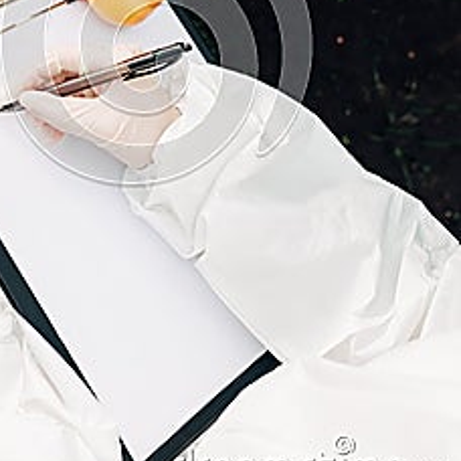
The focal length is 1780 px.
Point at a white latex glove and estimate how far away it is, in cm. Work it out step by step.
Pixel: (108, 108)
Endpoints: (21, 94), (172, 122)
Size in pixels = √((172 - 21)² + (122 - 94)²) = 154 px
Actual size ≈ 10.2 cm
Distance = focal length · actual size / size in pixels = 1780 · 10.2 / 154 = 117.9 cm
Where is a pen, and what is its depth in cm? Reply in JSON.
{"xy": [112, 73], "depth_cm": 117.9}
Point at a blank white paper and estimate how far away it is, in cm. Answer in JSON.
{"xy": [81, 225], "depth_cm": 117.5}
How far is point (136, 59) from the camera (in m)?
1.185
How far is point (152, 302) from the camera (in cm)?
117.5
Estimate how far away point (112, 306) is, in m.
1.164
